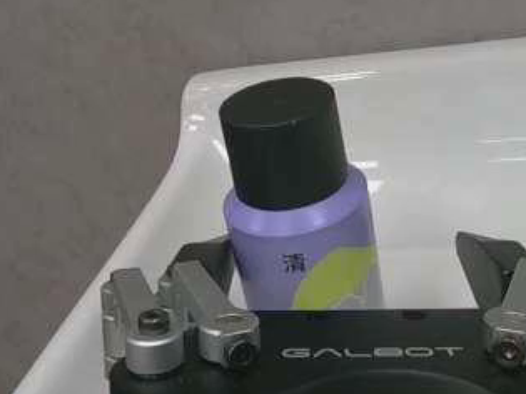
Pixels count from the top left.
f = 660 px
The scene depth at the bottle is 0.18 m.
The scene depth at the black cap is 0.17 m.
A grasp on the black cap requires a jaw opening of about 0.03 m.
